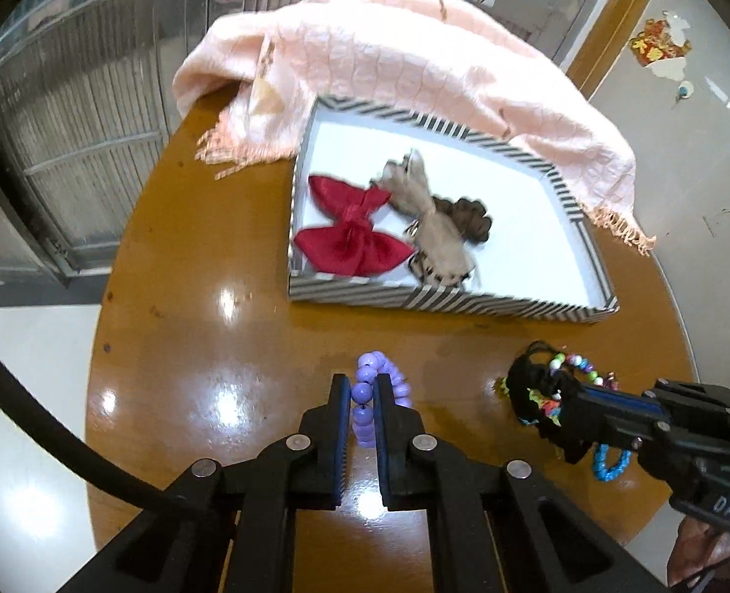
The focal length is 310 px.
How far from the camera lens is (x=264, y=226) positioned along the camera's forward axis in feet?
0.753

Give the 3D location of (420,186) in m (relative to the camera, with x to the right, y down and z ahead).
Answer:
(0.045, -0.089, 0.233)

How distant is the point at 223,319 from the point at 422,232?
155mm

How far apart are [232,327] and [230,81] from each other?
0.358m

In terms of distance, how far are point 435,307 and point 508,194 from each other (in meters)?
0.211

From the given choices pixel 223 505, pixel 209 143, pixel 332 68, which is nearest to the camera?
pixel 223 505

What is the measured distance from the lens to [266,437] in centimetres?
16.0

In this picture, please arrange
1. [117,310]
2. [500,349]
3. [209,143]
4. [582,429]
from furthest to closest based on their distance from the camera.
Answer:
1. [209,143]
2. [500,349]
3. [117,310]
4. [582,429]

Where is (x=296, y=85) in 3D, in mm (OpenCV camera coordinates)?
(-75, -231, 269)

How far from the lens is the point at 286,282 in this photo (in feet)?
0.691

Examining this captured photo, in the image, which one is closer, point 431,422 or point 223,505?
point 223,505

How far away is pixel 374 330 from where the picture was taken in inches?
8.23

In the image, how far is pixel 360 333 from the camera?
0.206 meters

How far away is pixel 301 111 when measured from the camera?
28.5cm

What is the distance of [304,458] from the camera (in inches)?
2.91

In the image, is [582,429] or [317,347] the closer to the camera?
[582,429]

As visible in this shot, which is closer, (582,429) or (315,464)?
(315,464)

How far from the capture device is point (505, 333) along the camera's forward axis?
9.22 inches

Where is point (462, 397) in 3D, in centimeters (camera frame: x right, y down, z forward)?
(6.9, 7.1, 20.0)

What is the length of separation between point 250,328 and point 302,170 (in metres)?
0.137

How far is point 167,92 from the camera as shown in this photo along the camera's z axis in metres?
0.469

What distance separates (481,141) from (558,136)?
16.3cm

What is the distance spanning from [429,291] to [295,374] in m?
0.099
